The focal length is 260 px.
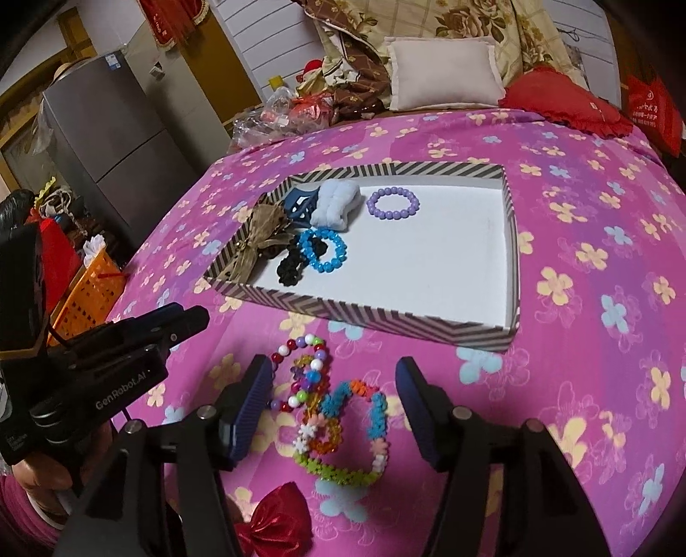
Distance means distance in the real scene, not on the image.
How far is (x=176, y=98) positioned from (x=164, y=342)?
189.8 centimetres

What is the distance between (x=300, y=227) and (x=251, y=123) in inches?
30.12

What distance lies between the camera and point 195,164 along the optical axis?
154.4 cm

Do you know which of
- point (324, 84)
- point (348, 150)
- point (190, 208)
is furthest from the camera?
point (324, 84)

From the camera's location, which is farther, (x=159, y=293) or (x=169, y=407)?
(x=159, y=293)

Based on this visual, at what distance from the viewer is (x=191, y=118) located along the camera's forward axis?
1.26 metres

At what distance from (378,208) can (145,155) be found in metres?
1.41

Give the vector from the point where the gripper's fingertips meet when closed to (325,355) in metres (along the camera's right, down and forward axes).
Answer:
(-0.005, 0.012, 0.073)

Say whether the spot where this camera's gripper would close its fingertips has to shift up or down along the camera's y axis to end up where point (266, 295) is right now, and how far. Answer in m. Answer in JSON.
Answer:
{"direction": "up", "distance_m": 0.035}

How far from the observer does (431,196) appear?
0.30 m

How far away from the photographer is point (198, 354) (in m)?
0.27

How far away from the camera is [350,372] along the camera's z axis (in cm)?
19.9

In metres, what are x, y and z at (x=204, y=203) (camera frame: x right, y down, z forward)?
(-0.351, -0.250, 0.638)

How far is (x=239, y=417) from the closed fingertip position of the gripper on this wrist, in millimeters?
61

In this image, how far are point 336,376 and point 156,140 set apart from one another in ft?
5.18

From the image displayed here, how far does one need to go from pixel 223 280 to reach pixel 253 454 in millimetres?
185

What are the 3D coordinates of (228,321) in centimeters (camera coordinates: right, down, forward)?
(-11.9, 3.3, 29.0)

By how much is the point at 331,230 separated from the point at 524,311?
0.23m

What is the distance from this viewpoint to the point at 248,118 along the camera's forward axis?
80.6 cm

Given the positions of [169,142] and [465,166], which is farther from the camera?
[169,142]

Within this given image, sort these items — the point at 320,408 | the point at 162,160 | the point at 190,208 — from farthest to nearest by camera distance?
the point at 162,160 → the point at 190,208 → the point at 320,408

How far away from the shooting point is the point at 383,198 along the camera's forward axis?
12.85 inches

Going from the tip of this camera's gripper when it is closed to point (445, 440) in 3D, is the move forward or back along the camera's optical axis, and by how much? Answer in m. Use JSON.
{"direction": "back", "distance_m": 0.062}

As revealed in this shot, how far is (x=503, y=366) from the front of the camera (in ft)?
0.50

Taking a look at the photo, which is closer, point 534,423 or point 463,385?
point 534,423

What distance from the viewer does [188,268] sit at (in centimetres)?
42.0

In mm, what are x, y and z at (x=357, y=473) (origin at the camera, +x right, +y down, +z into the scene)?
(18, 120, 145)
